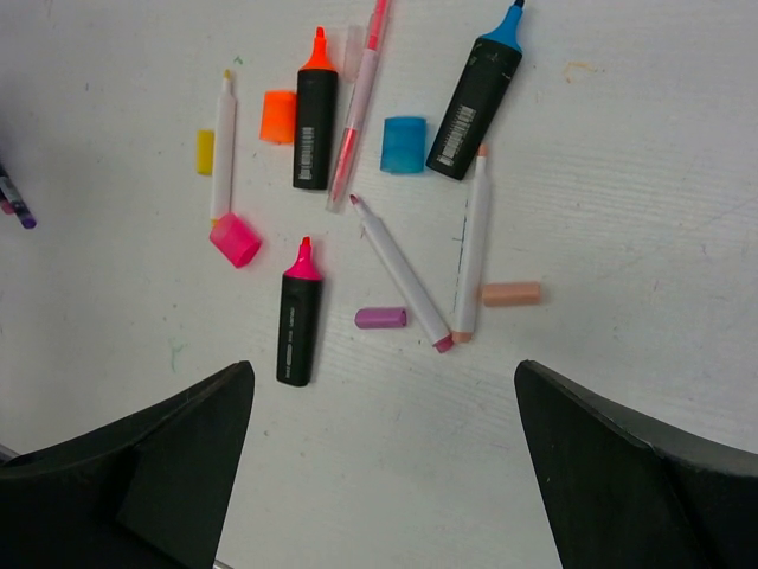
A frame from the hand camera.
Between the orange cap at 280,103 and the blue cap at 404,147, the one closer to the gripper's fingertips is the blue cap.
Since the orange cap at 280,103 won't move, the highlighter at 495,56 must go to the left in the image to meet it.
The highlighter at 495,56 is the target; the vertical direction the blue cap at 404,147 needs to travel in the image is up.
